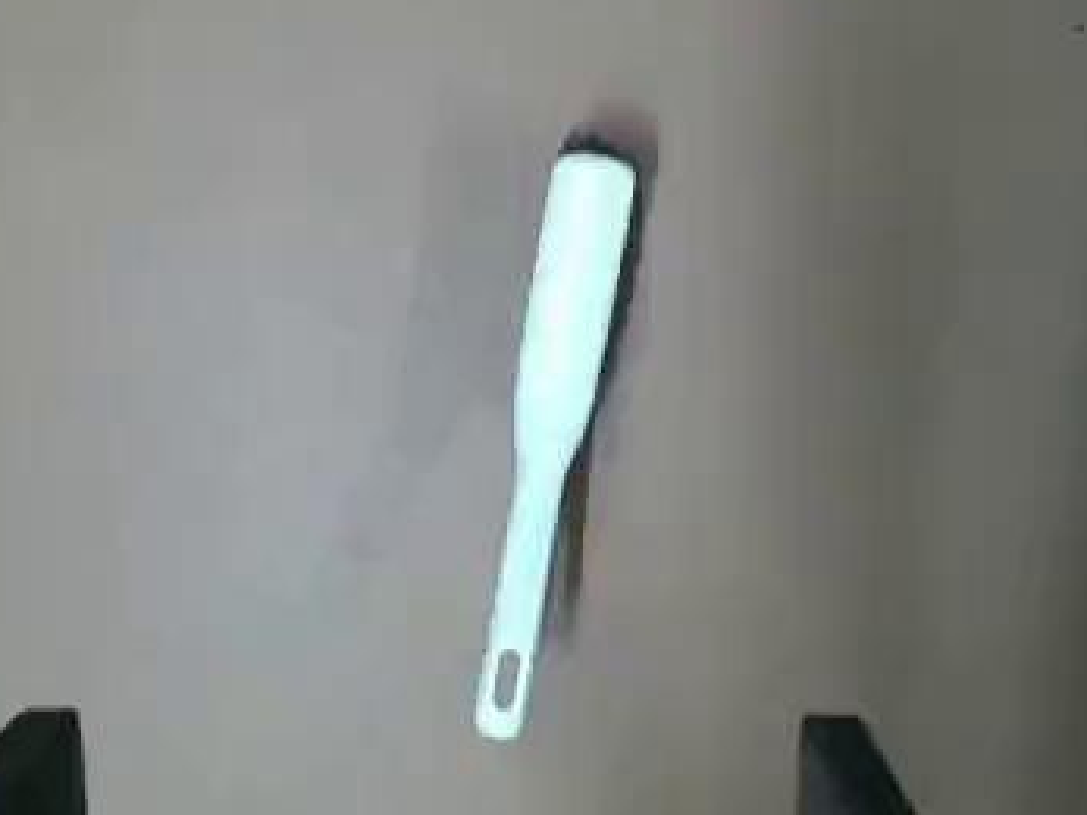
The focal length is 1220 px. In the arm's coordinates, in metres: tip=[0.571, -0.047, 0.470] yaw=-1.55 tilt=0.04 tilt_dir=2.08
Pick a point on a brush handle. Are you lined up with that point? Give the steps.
Brush handle: at (540, 493)
Where the gripper would land: (543, 316)
Error right in the picture ≈ -0.003 m
Error up in the picture ≈ -0.084 m
Picture right, in the arm's axes = (cos(yaw), sin(yaw)) = (cos(-1.55), sin(-1.55)) = (0.021, -1.000)
Picture up, in the arm's axes = (-sin(yaw), cos(yaw)) = (1.000, 0.021)
Move = error right * picture right + error up * picture up = -0.003 * (0.021, -1.000) + (-0.084) * (1.000, 0.021) = (-0.084, 0.001) m
Target = tip + move = (0.571, -0.047) + (-0.084, 0.001) = (0.487, -0.046) m
Distance to move = sqrt((-0.084)^2 + 0.001^2) = 0.084 m
Lined up (within 0.02 m)? 0.084 >= 0.02, so no
